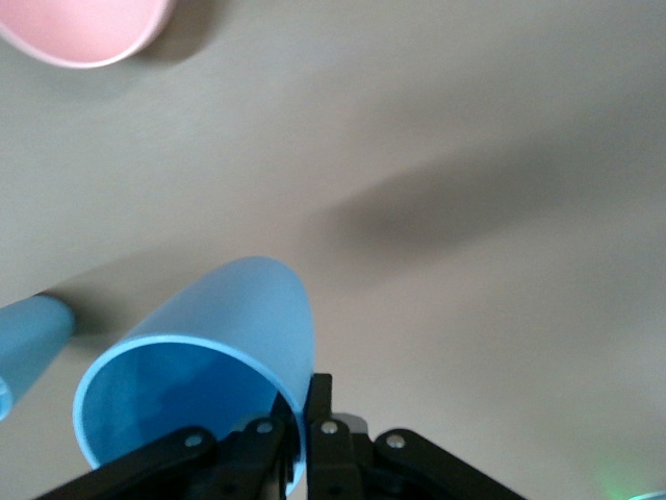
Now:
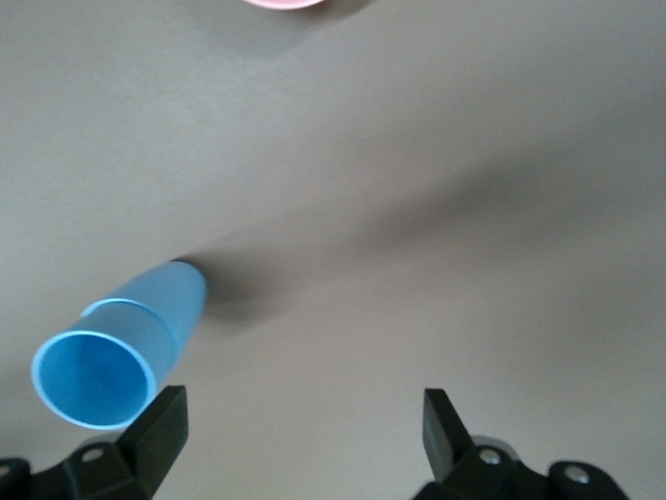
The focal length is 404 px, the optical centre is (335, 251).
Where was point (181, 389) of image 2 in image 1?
on the gripper
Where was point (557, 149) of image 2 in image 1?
[408, 195]
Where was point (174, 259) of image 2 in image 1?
[38, 293]
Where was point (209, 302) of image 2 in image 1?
[77, 331]
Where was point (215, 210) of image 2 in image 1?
[74, 246]
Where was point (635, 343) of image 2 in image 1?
[502, 379]
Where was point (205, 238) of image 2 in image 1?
[68, 272]
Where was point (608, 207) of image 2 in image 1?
[464, 252]
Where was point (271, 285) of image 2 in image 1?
[139, 318]
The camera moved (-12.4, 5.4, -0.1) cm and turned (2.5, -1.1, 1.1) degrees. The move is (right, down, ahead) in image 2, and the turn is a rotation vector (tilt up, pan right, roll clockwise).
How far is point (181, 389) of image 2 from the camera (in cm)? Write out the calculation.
Same point in image 1: it moves with the camera, so can't triangulate
Depth by eye ≈ 14.5 cm
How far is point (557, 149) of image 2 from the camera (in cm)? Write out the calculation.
Same point in image 1: (408, 195)
Lens distortion: small
Corrected for the turn = (408, 195) rotated by (-2.5, 1.1, -1.1) degrees = (415, 211)
Disparity in x = 415 − 557 = -142 px
Pixels from centre = 415 − 335 = 80 px
Depth = (focal length × move right − pixels from centre × move ahead) ÷ disparity = (404 × (-12.4) − 80 × (-0.1)) ÷ (-142) = (-5009.6 − (-8)) ÷ (-142) = -5001.6 ÷ (-142) = 35.2 cm
